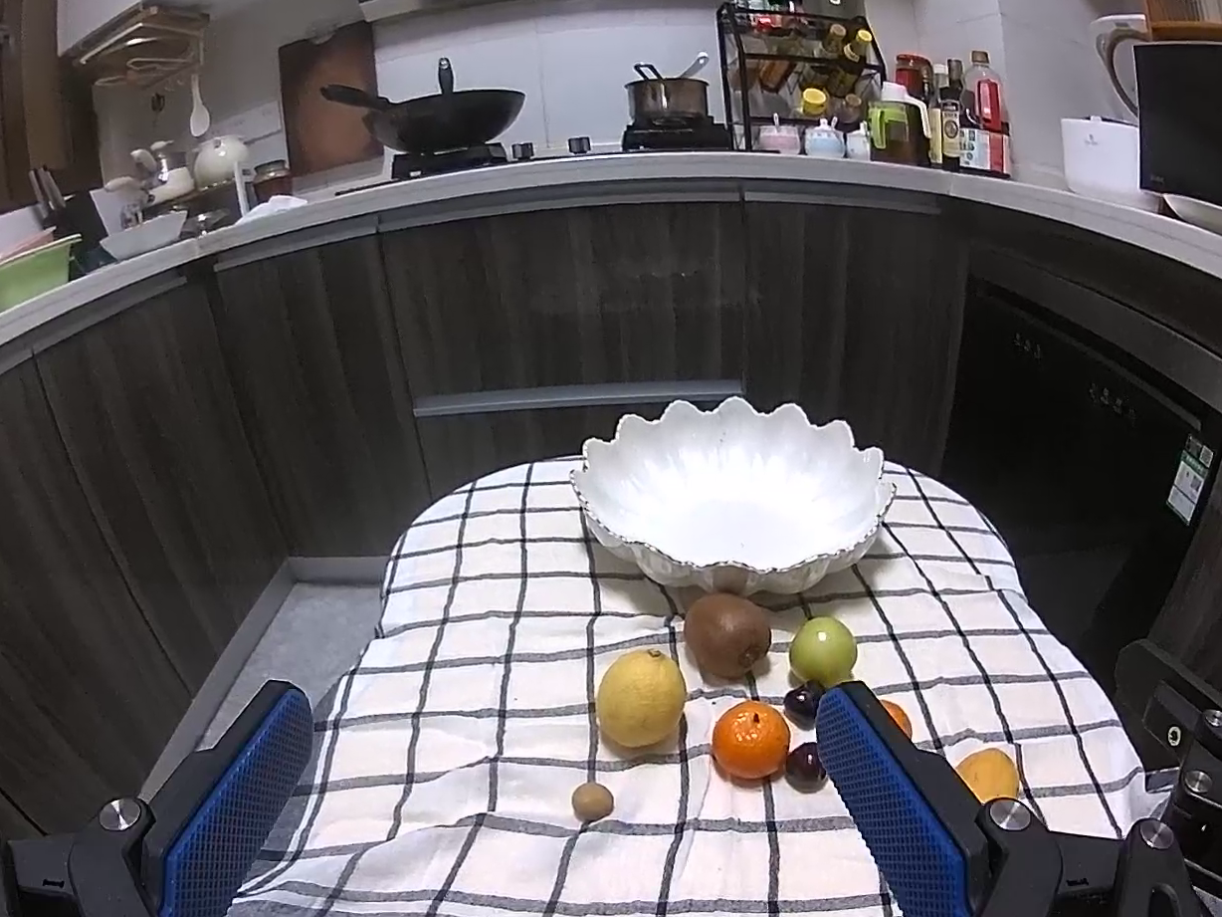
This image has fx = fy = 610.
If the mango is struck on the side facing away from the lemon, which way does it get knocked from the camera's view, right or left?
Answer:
Left
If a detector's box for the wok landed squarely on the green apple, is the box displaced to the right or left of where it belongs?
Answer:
Right
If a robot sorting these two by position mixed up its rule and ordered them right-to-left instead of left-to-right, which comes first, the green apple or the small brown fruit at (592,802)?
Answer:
The green apple
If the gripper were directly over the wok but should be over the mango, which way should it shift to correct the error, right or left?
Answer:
Right
